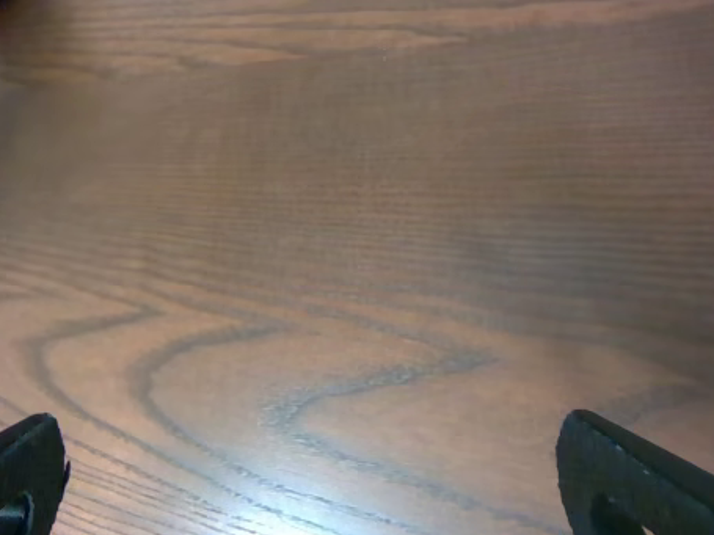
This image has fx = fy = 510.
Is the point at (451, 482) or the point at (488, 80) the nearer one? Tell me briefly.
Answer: The point at (451, 482) is closer.
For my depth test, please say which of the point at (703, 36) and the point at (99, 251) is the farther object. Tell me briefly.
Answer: The point at (99, 251), I'd say.
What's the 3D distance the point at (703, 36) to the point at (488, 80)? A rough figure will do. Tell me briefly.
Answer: It comes to 10cm.
